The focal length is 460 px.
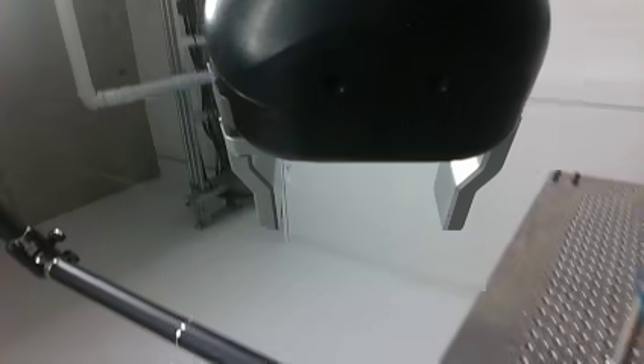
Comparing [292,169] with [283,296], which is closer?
[283,296]

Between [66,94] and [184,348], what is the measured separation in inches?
83.02

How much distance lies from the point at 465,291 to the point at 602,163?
0.602 metres

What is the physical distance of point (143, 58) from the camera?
7.598ft

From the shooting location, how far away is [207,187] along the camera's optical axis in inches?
79.53

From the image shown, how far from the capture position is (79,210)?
2305 millimetres

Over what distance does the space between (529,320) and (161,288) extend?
1.463m

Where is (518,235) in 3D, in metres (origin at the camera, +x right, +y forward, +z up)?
(0.251, 0.608, -0.052)

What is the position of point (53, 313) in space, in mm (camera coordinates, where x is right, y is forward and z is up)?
(-918, 1555, -393)

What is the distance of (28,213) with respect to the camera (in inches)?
85.99

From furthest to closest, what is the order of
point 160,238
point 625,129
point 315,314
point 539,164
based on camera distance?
point 160,238
point 315,314
point 539,164
point 625,129

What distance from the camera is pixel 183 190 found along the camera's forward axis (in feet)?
6.950

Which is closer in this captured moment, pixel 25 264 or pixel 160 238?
pixel 25 264

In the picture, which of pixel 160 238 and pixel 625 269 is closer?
pixel 625 269

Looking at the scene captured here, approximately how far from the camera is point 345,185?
1664 millimetres

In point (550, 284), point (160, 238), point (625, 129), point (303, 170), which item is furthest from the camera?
point (160, 238)

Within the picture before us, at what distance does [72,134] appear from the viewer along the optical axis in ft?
7.368

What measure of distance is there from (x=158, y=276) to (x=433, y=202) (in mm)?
1047

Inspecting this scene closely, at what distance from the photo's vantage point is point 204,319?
150.2cm

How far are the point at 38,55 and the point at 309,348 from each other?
177.5 cm

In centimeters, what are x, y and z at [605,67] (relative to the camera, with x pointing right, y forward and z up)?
(68.3, 113.7, 31.7)

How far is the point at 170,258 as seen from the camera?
1.849 metres

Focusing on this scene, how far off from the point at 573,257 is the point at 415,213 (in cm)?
99.3
